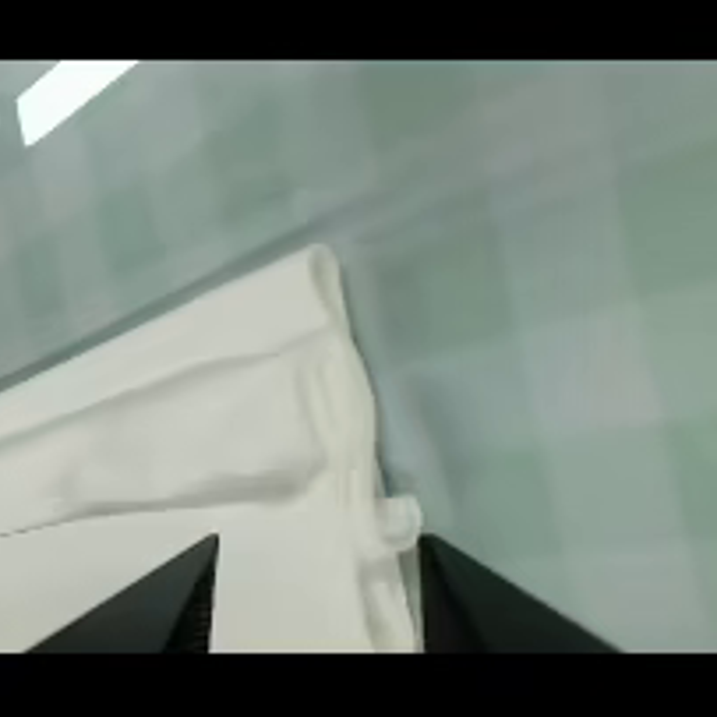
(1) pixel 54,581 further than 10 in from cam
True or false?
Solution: True.
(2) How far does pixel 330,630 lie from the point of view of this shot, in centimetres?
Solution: 34.3
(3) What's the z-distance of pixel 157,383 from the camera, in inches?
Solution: 15.1
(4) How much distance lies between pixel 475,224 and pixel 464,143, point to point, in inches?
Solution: 1.1
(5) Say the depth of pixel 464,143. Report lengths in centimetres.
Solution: 28.5
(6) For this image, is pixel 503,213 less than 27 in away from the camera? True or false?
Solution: True.
